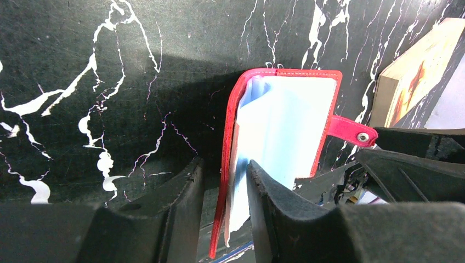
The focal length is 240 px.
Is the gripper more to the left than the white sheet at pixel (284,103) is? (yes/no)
yes
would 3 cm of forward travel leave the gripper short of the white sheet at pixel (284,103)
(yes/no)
yes
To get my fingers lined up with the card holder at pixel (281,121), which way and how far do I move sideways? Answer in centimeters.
4.1 to the right
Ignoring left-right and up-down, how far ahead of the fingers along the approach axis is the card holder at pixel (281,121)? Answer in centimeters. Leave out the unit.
3.6
